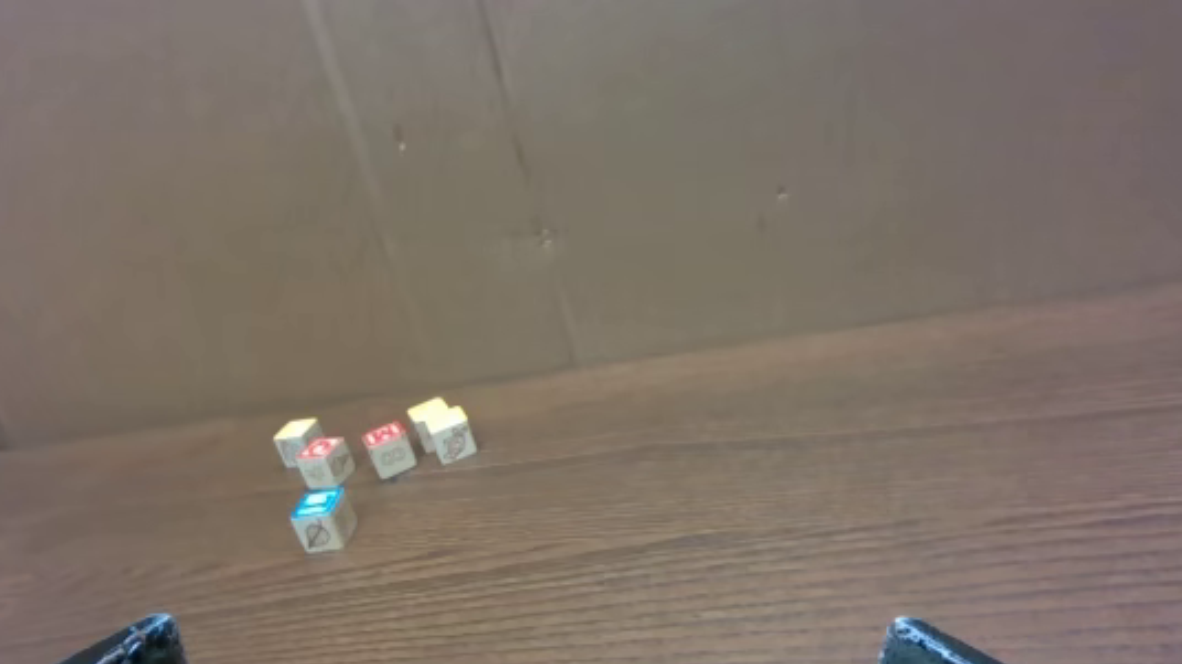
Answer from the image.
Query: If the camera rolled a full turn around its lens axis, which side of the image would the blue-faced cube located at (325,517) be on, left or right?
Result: left
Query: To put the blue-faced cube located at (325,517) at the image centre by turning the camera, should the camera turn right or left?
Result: left
